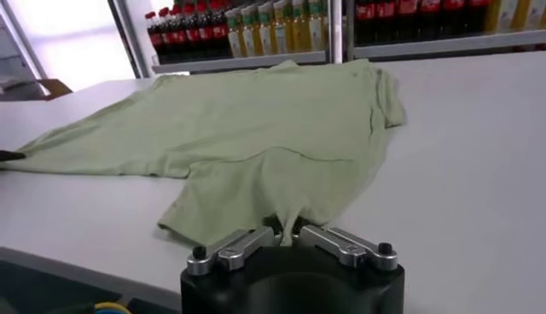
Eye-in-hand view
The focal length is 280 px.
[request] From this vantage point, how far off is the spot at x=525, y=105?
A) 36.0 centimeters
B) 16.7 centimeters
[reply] A
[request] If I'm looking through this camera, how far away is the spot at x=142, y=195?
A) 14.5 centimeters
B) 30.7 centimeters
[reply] B
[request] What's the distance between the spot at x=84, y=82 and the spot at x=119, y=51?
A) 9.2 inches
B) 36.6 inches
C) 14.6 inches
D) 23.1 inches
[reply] D
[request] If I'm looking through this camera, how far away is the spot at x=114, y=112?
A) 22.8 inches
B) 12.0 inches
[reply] A
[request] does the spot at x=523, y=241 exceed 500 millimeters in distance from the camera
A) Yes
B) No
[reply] B
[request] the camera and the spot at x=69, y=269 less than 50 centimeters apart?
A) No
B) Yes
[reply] B
